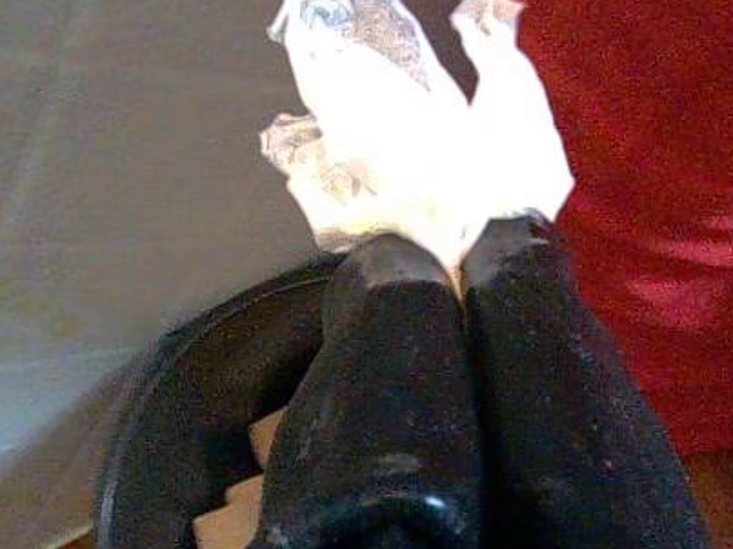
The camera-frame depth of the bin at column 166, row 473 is 500 millimeters.
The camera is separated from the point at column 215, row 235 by 400 millimeters.
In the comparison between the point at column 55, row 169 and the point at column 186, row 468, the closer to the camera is the point at column 55, row 169.
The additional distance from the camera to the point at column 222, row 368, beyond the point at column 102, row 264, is 129 millimeters.
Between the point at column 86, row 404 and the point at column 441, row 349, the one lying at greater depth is the point at column 86, row 404.
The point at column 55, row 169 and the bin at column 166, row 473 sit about 264 millimeters from each other.
